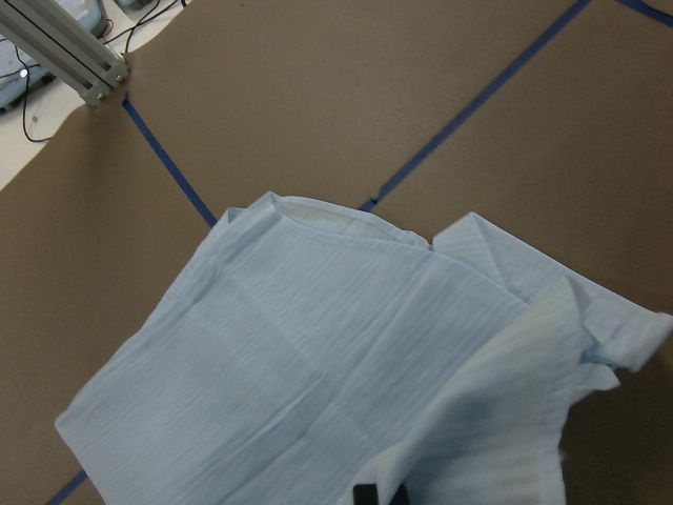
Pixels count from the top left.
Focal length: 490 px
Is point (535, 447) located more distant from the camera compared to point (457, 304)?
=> nope
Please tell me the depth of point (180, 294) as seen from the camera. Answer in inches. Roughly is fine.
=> 18
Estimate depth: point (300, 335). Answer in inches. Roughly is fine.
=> 16
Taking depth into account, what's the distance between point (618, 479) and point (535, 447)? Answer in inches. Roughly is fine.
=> 4
